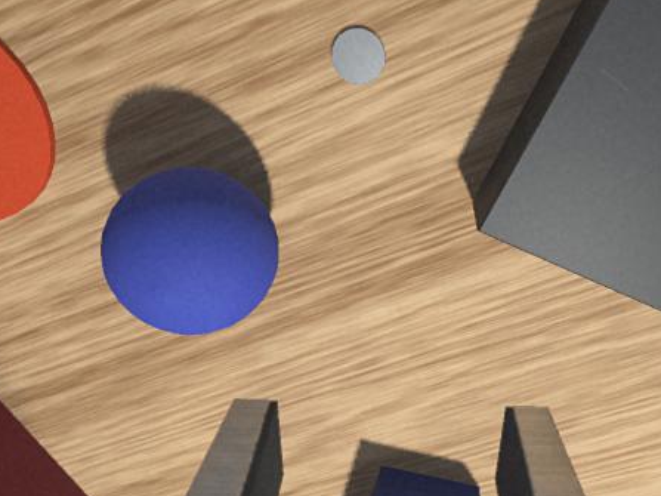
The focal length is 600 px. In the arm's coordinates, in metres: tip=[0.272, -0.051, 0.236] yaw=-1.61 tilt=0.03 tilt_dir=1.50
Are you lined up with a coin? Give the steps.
Coin: at (358, 55)
Going straight down, the gripper lands at: (413, 157)
Offset right in the picture ≈ -0.023 m
Offset up in the picture ≈ 0.040 m
Picture right, in the arm's axes = (cos(yaw), sin(yaw)) = (cos(-1.61), sin(-1.61)) = (-0.039, -0.999)
Picture up, in the arm's axes = (-sin(yaw), cos(yaw)) = (0.999, -0.039)
Move = offset right * picture right + offset up * picture up = -0.023 * (-0.039, -0.999) + 0.040 * (0.999, -0.039) = (0.041, 0.021) m
Goal = tip + move = (0.272, -0.051) + (0.041, 0.021) = (0.313, -0.030) m
Distance to move = sqrt(0.041^2 + 0.021^2) = 0.046 m
Lined up (within 0.02 m)? 0.046 >= 0.02, so no
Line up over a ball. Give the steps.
Ball: at (190, 250)
Going straight down, the gripper lands at: (413, 157)
Offset right in the picture ≈ -0.075 m
Offset up in the picture ≈ -0.019 m
Picture right, in the arm's axes = (cos(yaw), sin(yaw)) = (cos(-1.61), sin(-1.61)) = (-0.039, -0.999)
Picture up, in the arm's axes = (-sin(yaw), cos(yaw)) = (0.999, -0.039)
Move = offset right * picture right + offset up * picture up = -0.075 * (-0.039, -0.999) + (-0.019) * (0.999, -0.039) = (-0.016, 0.076) m
Goal = tip + move = (0.272, -0.051) + (-0.016, 0.076) = (0.256, 0.025) m
Distance to move = sqrt((-0.016)^2 + 0.076^2) = 0.078 m
Lined up already (within 0.02 m)? 0.078 >= 0.02, so no
